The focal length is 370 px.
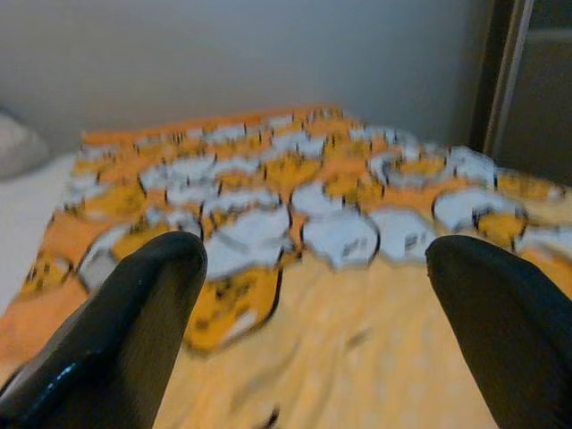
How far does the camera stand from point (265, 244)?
49.5 centimetres

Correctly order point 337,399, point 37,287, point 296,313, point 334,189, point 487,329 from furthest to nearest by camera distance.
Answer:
point 334,189
point 37,287
point 296,313
point 337,399
point 487,329

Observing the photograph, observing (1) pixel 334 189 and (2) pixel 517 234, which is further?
(1) pixel 334 189

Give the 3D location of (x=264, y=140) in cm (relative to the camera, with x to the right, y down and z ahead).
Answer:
(-6.2, -19.0, 91.5)

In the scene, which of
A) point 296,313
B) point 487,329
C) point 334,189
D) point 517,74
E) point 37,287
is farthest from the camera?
point 517,74

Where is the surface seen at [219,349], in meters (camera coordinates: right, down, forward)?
(-0.065, 0.123, 0.335)

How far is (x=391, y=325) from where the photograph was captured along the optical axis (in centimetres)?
34.1

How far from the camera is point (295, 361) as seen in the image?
0.316 m

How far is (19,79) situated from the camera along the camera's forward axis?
90.3 centimetres

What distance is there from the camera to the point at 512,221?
1.614 ft

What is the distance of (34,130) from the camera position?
0.965 m

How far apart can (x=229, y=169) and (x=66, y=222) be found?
31.8 centimetres

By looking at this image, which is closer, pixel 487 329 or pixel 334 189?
pixel 487 329

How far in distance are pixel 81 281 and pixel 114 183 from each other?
344mm

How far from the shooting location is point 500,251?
8.3 cm

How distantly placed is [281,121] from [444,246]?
39.64 inches

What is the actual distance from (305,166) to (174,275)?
68.1 cm

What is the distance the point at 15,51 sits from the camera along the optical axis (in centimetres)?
87.7

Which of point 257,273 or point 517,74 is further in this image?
point 517,74

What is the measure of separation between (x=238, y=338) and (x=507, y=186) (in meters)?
0.506

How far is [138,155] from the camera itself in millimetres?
884

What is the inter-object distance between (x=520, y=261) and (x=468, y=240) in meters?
0.016

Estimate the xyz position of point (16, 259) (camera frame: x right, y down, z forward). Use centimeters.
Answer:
(-39.9, 6.3, 52.6)
